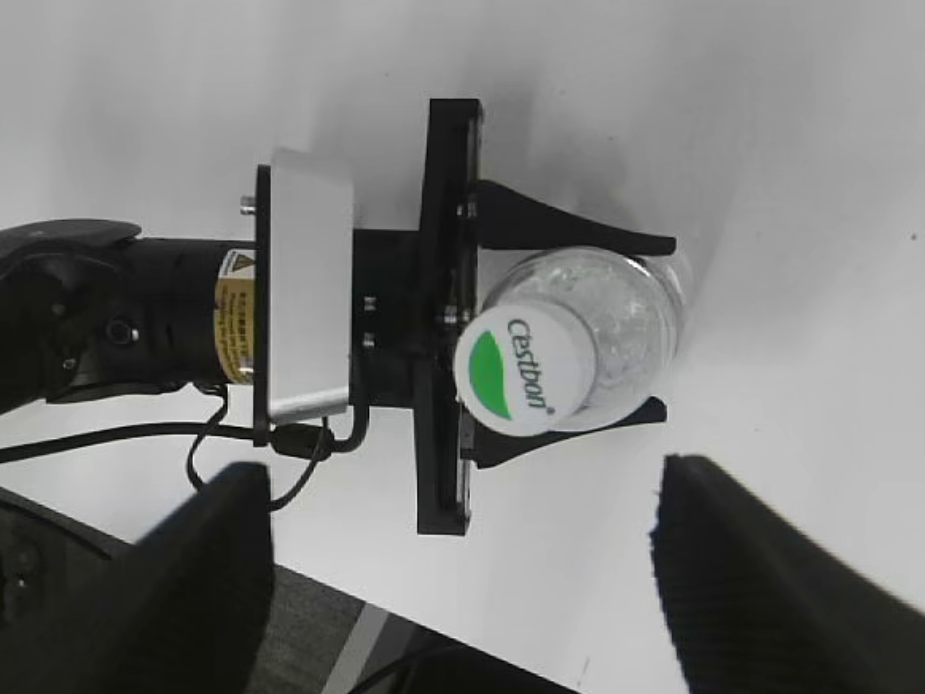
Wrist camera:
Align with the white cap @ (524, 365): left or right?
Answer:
right
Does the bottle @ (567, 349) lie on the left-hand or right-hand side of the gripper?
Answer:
right
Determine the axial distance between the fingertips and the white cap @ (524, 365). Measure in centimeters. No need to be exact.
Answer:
approx. 6 cm
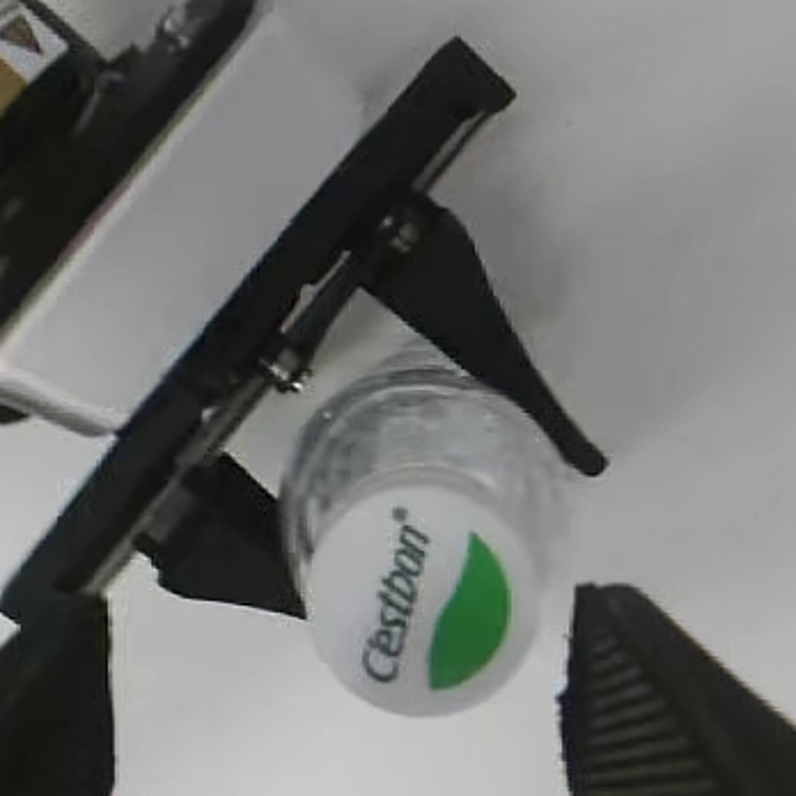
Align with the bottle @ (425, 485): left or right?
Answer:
right
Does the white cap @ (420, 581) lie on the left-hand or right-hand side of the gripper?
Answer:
right
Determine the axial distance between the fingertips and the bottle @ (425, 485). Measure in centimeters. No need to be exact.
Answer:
approx. 3 cm
